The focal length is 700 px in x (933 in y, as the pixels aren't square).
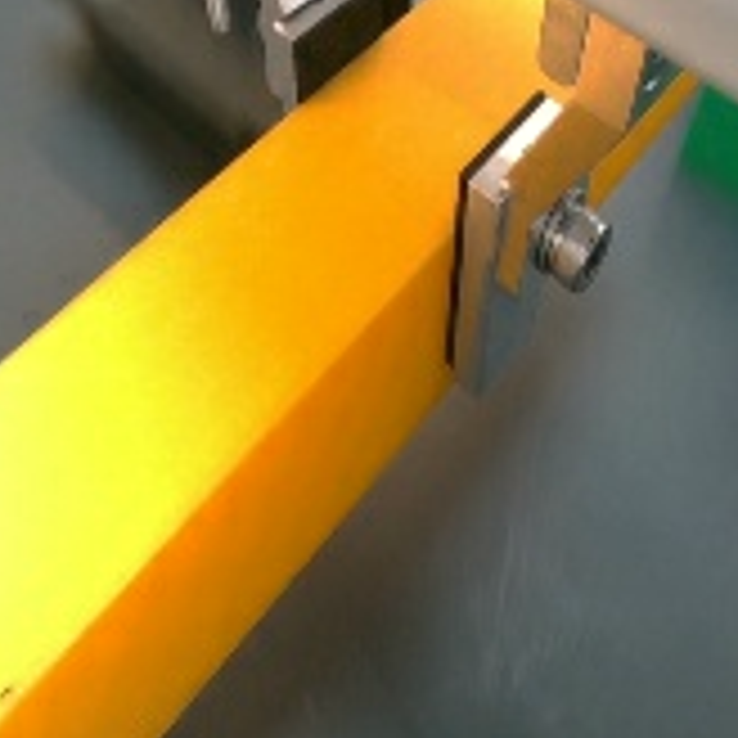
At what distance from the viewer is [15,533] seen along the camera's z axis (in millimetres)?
99

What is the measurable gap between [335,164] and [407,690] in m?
0.104

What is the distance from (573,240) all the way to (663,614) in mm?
108

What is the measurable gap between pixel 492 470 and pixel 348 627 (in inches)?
2.20

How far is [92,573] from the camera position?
97 mm

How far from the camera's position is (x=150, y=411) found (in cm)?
10.9

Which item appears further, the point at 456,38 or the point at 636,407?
the point at 636,407

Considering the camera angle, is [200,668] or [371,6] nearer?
[200,668]

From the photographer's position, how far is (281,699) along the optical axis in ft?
0.584

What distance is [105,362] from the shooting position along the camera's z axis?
11.3 centimetres

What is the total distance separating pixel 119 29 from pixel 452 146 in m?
0.153

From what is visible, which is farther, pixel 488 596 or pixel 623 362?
pixel 623 362

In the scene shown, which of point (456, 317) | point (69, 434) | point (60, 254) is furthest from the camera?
point (60, 254)

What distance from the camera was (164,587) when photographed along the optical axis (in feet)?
0.339

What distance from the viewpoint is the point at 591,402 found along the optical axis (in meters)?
0.219

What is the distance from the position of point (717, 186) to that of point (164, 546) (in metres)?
0.236

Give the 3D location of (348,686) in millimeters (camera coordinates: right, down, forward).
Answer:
(-5, 62, 180)

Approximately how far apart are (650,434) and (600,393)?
17 millimetres

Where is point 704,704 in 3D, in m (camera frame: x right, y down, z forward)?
(0.087, 0.066, 0.178)

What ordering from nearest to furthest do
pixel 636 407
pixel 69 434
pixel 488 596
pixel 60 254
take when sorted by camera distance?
pixel 69 434 < pixel 488 596 < pixel 636 407 < pixel 60 254

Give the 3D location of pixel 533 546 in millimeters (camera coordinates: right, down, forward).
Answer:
(47, 38, 198)

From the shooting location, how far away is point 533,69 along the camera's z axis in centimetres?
14.7

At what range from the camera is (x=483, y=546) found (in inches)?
7.78
